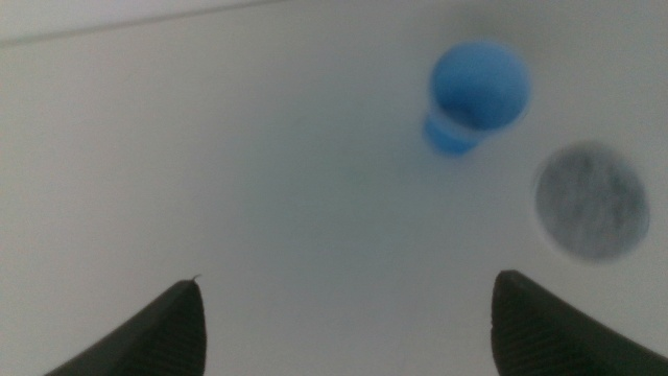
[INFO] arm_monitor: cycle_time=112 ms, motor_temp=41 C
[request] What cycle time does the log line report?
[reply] 112 ms
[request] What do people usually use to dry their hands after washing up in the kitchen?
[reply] A towel
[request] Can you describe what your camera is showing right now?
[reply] I see a blurry, pale grey surface with a blue cup towards the upper right and a round, mottled grey object near the right edge. Two dark gripper fingers reach in from the bottom of the view, and nothing is between them.
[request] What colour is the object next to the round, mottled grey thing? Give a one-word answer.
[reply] Blue
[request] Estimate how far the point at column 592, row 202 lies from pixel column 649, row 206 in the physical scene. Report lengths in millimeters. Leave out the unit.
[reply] 43
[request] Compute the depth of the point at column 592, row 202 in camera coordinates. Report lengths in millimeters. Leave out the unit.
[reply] 369
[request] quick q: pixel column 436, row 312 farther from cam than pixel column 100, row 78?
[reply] No.
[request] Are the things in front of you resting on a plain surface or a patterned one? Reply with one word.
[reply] Plain
